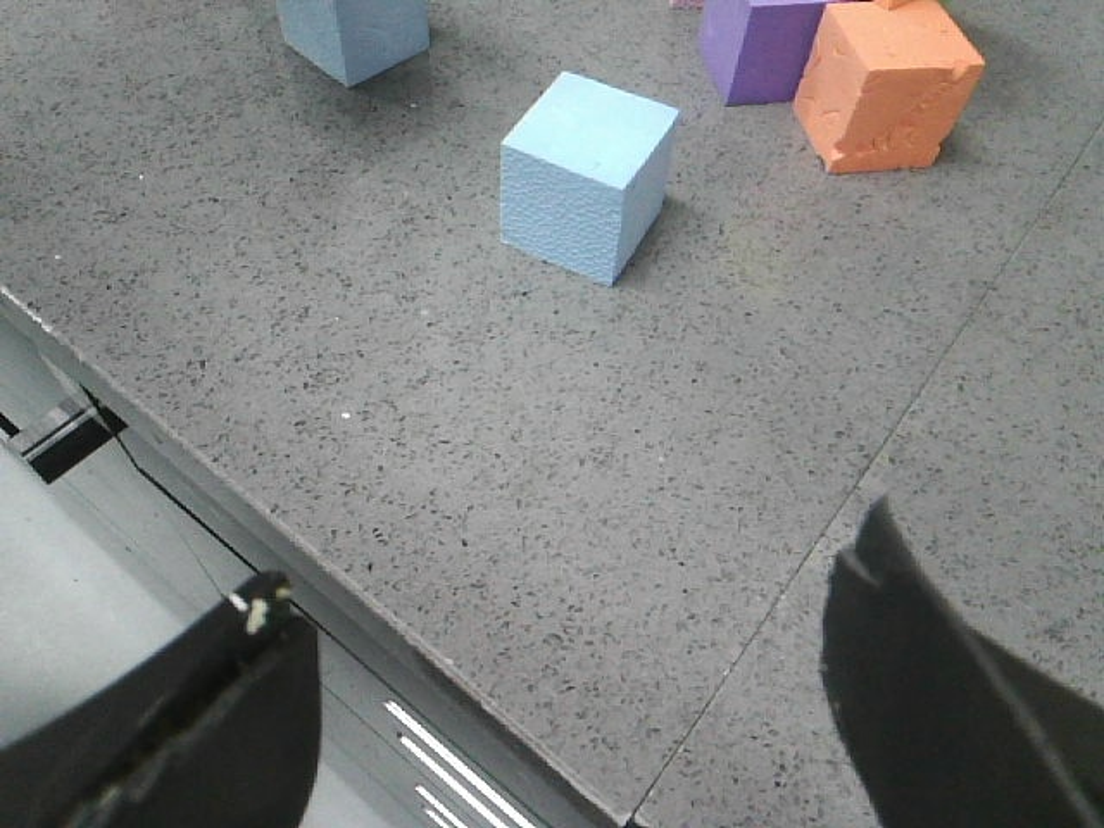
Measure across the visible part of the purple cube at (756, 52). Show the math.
Real size ≈ 6.3 cm
Edge pixels: (702, 52), (808, 52)
Size in pixels = 808 − 702 = 106 px
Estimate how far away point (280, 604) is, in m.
0.103
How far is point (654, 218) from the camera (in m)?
0.422
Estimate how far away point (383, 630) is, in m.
0.308
